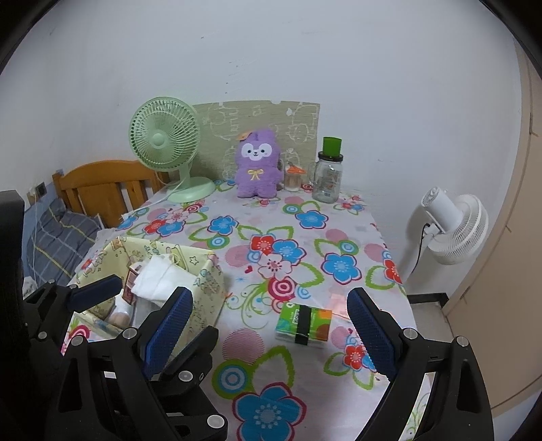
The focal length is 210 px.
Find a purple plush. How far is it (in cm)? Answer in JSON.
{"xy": [257, 168], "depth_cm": 57.8}
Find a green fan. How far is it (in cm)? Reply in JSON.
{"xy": [163, 142], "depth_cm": 44.6}
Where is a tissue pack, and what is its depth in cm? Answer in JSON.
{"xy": [301, 321], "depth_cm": 26.2}
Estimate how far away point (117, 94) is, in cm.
54.1
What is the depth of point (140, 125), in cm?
42.1
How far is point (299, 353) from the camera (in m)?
0.244
